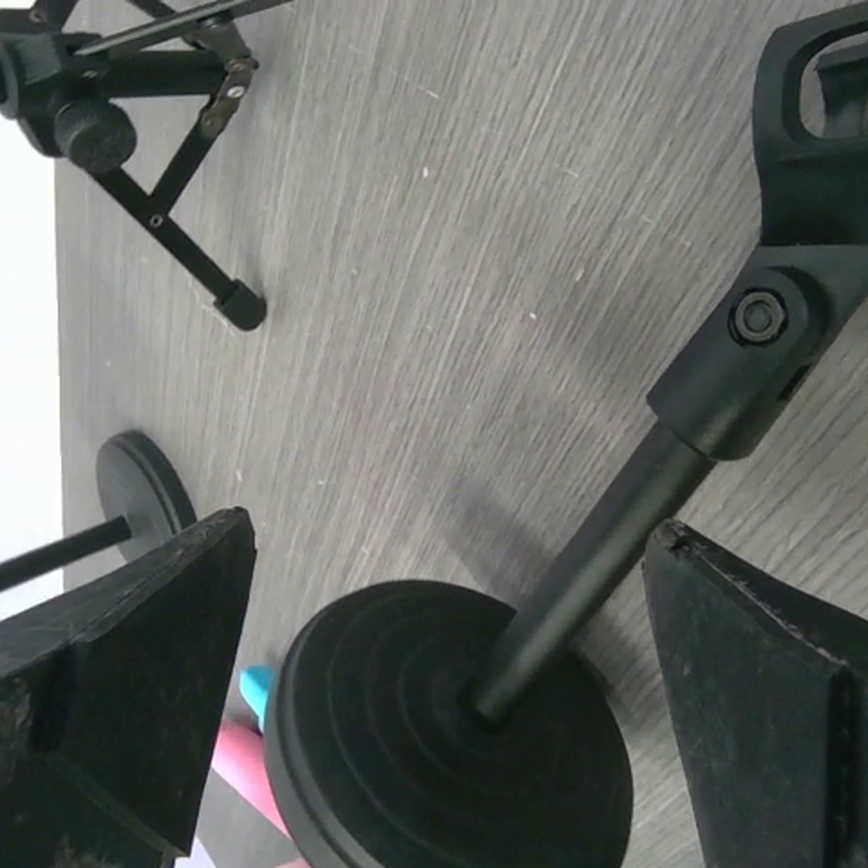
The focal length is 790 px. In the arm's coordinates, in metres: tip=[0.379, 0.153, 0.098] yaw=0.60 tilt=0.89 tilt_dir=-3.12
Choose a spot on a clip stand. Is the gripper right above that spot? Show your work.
Clip stand: pixel (47, 73)
Where the gripper would land: (688, 416)
Error right in the image ≈ -0.156 m
Error up in the image ≈ 0.082 m
Image right, in the arm's axes = (cos(yaw), sin(yaw)) = (cos(0.60), sin(0.60)) = (0.825, 0.565)
Image up, in the arm's axes = (-sin(yaw), cos(yaw)) = (-0.565, 0.825)
Move = error right × image right + error up × image up = -0.156 × (0.825, 0.565) + 0.082 × (-0.565, 0.825) = (-0.175, -0.020) m
Goal = tip + move = (0.379, 0.153) + (-0.175, -0.020) = (0.204, 0.133) m
Distance to move = √((-0.175)² + (-0.020)²) = 0.176 m
Lined up (within 0.02 m)? 0.176 ≥ 0.02, so no
